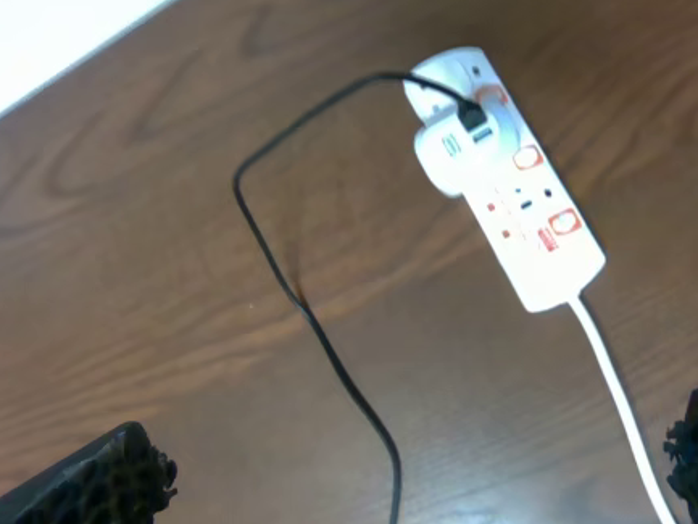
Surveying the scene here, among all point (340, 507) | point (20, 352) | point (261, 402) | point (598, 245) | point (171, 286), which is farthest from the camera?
point (20, 352)

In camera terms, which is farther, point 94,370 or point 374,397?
point 94,370

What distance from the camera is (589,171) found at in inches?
14.66

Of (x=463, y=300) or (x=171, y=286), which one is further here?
(x=171, y=286)

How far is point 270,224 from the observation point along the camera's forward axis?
455mm

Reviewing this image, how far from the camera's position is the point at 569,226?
1.151 ft

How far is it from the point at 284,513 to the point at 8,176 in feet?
1.41

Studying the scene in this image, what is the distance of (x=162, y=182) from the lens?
497 mm

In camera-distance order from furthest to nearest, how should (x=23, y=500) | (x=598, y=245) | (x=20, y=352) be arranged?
(x=20, y=352) > (x=598, y=245) > (x=23, y=500)

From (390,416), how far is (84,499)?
13.49 inches

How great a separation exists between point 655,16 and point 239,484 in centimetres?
49.0

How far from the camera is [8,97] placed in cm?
56.0

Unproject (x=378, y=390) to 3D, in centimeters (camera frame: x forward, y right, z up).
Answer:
(40.8, 2.4, -10.0)

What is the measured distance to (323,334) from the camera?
1.400ft

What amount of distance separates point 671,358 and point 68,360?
50.9cm

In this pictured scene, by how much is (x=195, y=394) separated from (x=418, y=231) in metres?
0.23

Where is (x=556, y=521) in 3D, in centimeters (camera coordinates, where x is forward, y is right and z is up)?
(35.5, 14.7, -18.3)

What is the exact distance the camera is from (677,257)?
346mm

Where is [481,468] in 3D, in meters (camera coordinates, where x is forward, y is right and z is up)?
(0.376, 0.097, -0.151)

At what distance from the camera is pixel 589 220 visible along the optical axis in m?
0.37

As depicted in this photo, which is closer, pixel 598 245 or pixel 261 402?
pixel 598 245

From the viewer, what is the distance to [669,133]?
35.7cm

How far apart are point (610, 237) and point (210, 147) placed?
0.35m
